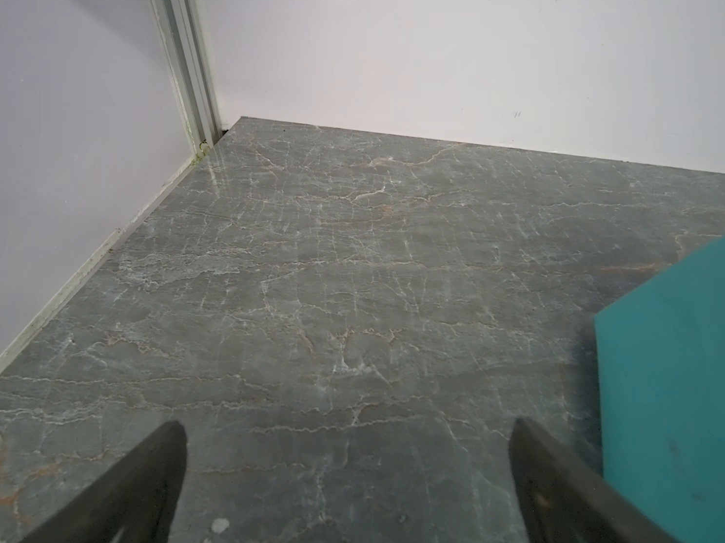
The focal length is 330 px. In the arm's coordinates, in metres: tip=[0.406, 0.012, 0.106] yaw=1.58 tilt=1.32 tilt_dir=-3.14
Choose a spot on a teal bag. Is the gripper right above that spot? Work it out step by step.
Teal bag: pixel (703, 371)
Going straight down, the gripper lands at: (333, 522)
Offset right in the picture: about 0.149 m
Offset up in the picture: about 0.034 m
Picture right, in the arm's axes = (cos(yaw), sin(yaw)) = (cos(1.58), sin(1.58)) = (-0.009, 1.000)
Picture up, in the arm's axes = (-sin(yaw), cos(yaw)) = (-1.000, -0.009)
Move = offset right * picture right + offset up * picture up = 0.149 * (-0.009, 1.000) + 0.034 * (-1.000, -0.009) = (-0.035, 0.149) m
Target = tip + move = (0.406, 0.012) + (-0.035, 0.149) = (0.371, 0.161) m
Length of the move = sqrt((-0.035)^2 + 0.149^2) = 0.153 m
Lined up (within 0.02 m)? 0.153 >= 0.02, so no
